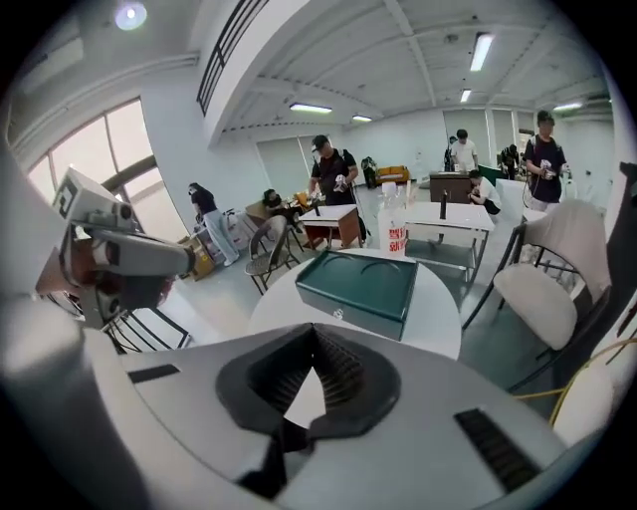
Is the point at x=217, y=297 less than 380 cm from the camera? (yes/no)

Yes.

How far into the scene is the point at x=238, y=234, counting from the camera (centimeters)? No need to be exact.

302 cm.

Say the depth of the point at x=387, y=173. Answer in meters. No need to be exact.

5.24 m.

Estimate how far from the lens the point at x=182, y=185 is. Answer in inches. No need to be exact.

95 in.

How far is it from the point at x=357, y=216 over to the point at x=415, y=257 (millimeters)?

847 mm.

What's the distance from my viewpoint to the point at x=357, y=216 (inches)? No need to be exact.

69 in.

